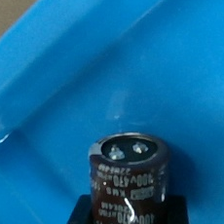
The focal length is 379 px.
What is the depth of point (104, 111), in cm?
15.4
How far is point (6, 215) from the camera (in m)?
0.167
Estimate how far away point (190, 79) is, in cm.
14.3
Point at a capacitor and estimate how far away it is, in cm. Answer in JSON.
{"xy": [128, 190], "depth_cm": 13.1}
